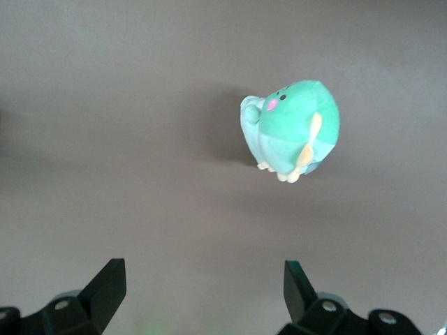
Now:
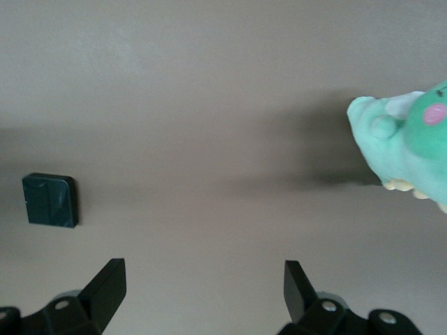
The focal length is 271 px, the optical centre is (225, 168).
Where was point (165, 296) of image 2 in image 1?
[69, 238]
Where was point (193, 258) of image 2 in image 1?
[101, 205]
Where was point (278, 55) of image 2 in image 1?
[196, 50]
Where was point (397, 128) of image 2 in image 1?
[259, 116]
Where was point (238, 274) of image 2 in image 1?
[138, 225]
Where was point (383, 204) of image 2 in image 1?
[260, 183]
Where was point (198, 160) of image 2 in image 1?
[118, 120]
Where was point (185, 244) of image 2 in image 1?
[95, 191]
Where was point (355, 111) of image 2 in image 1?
[243, 104]
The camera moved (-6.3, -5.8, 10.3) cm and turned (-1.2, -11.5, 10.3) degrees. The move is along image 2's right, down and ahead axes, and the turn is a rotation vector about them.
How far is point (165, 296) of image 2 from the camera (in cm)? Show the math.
Same point in image 1: (69, 238)
Lens distortion: small
Corrected for the turn = (69, 238) rotated by (1.2, 11.5, -10.3) degrees = (148, 246)
Parallax in y = 246 − 296 = -50 px
Pixels from centre = 246 − 168 = 78 px
Depth = (focal length × move down − pixels from centre × move ahead) / parallax = (271 × (-5.8) − 78 × 10.3) / (-50) = (-1571.8 − 803.4) / (-50) = -2375.2 / (-50) = 47.5 cm
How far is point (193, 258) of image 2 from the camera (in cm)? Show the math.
Same point in image 1: (101, 205)
Lens distortion: small
Corrected for the turn = (101, 205) rotated by (1.2, 11.5, -10.3) degrees = (169, 213)
Parallax in y = 213 − 258 = -45 px
Pixels from centre = 213 − 168 = 45 px
Depth = (focal length × move down − pixels from centre × move ahead) / parallax = (271 × (-5.8) − 45 × 10.3) / (-45) = (-1571.8 − 463.5) / (-45) = -2035.3 / (-45) = 45.2 cm
